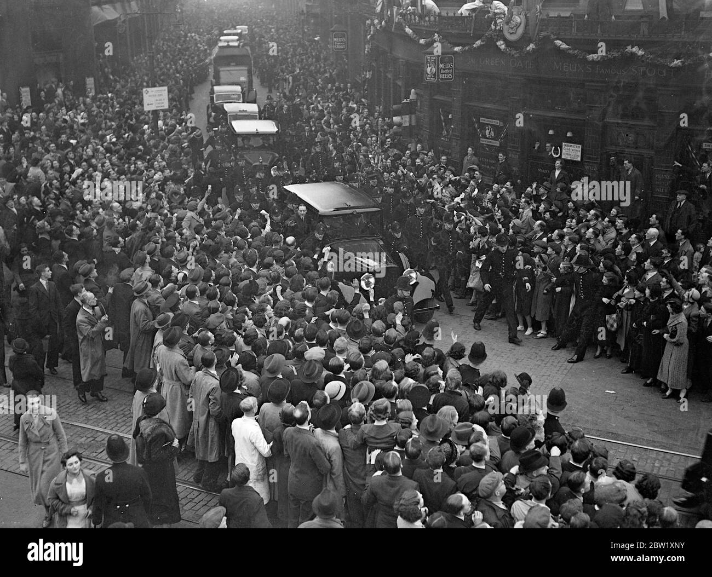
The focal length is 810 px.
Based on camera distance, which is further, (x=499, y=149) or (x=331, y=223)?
(x=499, y=149)

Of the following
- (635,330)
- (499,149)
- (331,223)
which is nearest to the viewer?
(635,330)

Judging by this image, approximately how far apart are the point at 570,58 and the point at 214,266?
1110 centimetres

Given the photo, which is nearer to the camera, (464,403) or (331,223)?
(464,403)

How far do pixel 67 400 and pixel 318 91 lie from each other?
89.8 feet

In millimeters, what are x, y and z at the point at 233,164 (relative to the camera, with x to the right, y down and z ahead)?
(-3378, -3423, 22391)

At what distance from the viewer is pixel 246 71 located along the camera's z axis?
37969 millimetres

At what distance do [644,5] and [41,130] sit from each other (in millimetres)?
17621

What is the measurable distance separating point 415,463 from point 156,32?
61.0 meters

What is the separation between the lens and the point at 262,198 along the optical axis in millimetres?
18609

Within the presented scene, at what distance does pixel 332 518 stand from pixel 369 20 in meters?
32.7

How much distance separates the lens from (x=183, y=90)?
3869 centimetres

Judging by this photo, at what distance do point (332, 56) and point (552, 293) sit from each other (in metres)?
41.4

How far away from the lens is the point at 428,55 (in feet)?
82.7

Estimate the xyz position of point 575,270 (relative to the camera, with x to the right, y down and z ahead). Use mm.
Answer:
(3608, -292, 13312)

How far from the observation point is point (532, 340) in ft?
46.9

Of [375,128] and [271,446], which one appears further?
[375,128]

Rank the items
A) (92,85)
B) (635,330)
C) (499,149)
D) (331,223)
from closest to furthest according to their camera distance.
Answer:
(635,330), (331,223), (499,149), (92,85)

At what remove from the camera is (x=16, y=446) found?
428 inches

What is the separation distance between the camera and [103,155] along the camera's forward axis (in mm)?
21422

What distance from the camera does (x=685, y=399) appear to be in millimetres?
11695

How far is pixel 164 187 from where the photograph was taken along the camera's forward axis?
19188mm

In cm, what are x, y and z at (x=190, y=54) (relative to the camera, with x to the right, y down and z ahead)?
(-1062, -1501, 5203)
